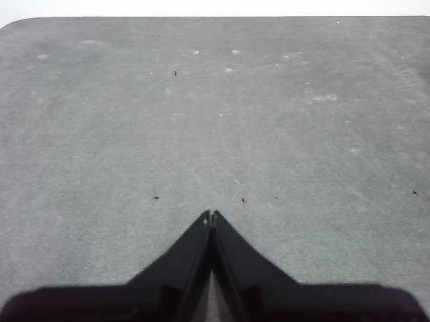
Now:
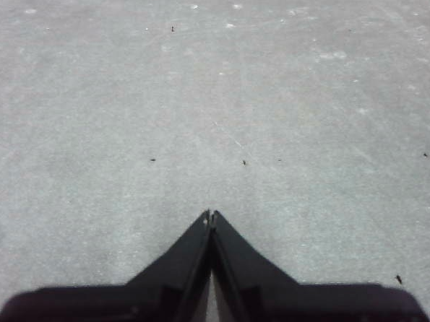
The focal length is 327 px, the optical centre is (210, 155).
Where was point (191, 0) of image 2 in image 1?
[193, 46]
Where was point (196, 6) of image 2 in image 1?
[197, 51]
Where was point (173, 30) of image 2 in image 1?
[175, 74]
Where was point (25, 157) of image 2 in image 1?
[36, 196]
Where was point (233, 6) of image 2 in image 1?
[232, 51]
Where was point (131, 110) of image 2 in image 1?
[136, 149]
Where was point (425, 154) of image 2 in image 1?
[414, 192]
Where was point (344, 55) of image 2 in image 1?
[336, 98]
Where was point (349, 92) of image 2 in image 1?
[341, 132]
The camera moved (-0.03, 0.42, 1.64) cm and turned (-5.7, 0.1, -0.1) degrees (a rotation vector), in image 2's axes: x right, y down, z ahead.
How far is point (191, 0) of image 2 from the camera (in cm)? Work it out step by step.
In image 1: (193, 46)
Lens distortion: small
Without the rotation = (193, 46) rotated by (5.7, -0.1, 0.1) degrees = (192, 8)
Parallax in y = 8 − 0 = 8 px, too small to triangulate
Depth by eye ≈ 49.7 cm
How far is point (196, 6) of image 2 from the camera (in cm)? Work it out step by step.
In image 1: (197, 51)
Lens distortion: small
Without the rotation = (197, 51) rotated by (5.7, -0.1, 0.1) degrees = (196, 14)
Parallax in y = 14 − 6 = 8 px, too small to triangulate
Depth by eye ≈ 48.1 cm
